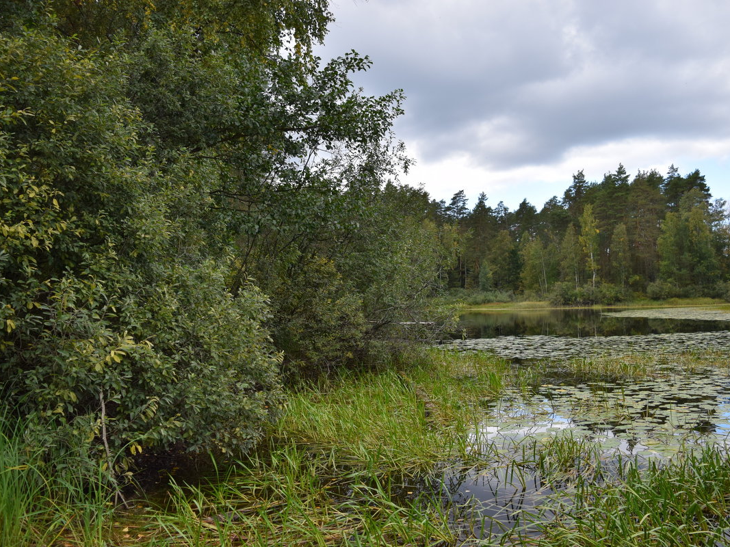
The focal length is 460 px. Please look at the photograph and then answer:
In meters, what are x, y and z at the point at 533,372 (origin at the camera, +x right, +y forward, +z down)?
(3.99, 10.84, 2.34)

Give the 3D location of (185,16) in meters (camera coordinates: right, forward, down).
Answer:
(-3.24, 8.47, -4.65)

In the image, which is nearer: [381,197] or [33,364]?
[33,364]

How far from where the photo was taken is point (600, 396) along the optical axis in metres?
8.20

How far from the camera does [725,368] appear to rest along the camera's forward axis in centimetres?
1078

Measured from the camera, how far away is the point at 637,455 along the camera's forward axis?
4.67 meters

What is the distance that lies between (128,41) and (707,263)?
53260mm

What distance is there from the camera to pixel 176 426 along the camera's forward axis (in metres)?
4.11

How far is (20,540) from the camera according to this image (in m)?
2.92

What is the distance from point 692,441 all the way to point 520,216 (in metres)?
73.8

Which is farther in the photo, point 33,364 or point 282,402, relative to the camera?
point 282,402

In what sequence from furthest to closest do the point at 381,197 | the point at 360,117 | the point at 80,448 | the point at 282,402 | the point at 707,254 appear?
the point at 707,254 → the point at 381,197 → the point at 360,117 → the point at 282,402 → the point at 80,448

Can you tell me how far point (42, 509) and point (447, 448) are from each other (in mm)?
3927

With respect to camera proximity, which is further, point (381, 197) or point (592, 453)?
point (381, 197)

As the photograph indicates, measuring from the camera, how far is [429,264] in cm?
1228

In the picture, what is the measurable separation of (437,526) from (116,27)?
30.2 feet

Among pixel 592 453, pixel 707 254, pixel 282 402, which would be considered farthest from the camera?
pixel 707 254

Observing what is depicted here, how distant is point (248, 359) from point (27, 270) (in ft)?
7.23

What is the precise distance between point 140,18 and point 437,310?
27.7ft

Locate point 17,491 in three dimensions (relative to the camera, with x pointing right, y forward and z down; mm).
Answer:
(-2206, 3020, 1385)

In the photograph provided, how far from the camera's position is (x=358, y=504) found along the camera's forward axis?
155 inches

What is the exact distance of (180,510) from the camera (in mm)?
3636

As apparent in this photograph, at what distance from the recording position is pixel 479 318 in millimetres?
39252
